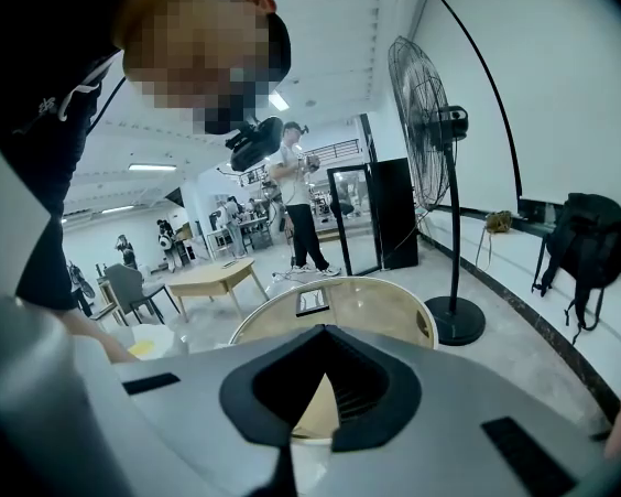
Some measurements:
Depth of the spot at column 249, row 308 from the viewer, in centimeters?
It's roughly 162.4 centimeters from the lens.
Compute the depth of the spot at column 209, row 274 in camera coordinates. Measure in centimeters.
It's 138.5 centimeters away.
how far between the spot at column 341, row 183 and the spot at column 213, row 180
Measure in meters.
About 5.583 meters.
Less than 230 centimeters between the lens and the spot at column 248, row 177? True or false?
False.
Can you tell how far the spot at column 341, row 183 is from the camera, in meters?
It's 1.414 meters away.
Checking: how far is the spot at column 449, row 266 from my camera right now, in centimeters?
Roughly 135.9 centimeters.
